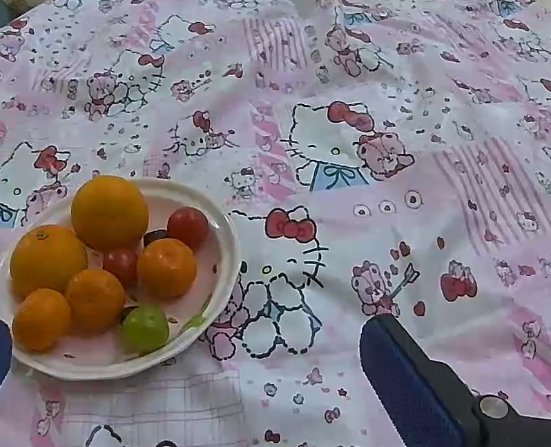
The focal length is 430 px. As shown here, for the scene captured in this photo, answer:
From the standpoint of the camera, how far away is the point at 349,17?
0.584 metres

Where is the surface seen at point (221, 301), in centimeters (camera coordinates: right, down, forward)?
(-3.4, 5.0, 27.2)

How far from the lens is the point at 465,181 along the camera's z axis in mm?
332

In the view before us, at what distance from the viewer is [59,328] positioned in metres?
0.247

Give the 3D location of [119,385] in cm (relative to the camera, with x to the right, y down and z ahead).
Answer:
(-9.7, 10.7, 24.8)

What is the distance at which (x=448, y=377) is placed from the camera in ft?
0.281

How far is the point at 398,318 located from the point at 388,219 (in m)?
0.082

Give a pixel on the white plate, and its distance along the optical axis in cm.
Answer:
(220,274), 30.0 cm

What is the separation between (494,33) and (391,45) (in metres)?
0.205

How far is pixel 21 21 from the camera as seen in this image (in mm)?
541

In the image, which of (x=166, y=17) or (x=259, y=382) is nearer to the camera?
(x=259, y=382)

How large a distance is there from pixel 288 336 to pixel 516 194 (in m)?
0.228

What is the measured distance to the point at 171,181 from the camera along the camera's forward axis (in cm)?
36.2

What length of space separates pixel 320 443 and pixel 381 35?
1.717 feet

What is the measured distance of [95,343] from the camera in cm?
27.3

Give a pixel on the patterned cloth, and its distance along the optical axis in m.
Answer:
(410, 167), 0.355 m

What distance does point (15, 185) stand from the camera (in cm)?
37.9

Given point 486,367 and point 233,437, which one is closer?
point 233,437

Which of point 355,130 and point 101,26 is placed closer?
point 355,130
